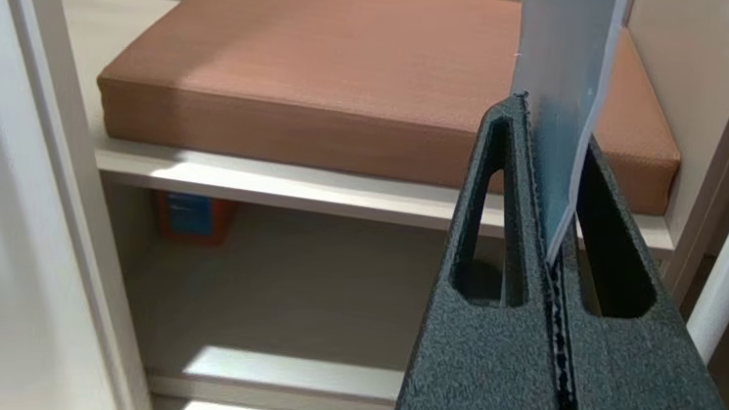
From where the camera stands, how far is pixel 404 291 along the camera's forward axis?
44.65 inches

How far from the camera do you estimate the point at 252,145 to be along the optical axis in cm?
78.8

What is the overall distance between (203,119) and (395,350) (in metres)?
0.49

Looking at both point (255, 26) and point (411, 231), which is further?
point (411, 231)

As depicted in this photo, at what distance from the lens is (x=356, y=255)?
1.19 metres

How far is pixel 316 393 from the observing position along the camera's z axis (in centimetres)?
98.6

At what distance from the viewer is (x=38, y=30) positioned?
586 millimetres

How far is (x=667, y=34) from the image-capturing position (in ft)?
2.64

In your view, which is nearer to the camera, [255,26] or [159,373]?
[255,26]

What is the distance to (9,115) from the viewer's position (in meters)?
0.63

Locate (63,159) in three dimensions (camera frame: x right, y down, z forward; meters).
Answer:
(-0.286, -0.046, 0.665)

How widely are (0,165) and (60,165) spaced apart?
5.5 cm

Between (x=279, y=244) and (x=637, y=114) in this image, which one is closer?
(x=637, y=114)

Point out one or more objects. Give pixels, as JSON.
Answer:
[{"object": "flat blue-grey door-hanger sign", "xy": [578, 4]}]

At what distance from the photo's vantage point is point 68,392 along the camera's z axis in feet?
2.92

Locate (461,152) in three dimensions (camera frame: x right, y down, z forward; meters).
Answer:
(0.115, -0.063, 0.735)

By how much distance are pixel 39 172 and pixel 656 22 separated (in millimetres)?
801

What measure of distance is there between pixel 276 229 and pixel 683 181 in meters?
0.76
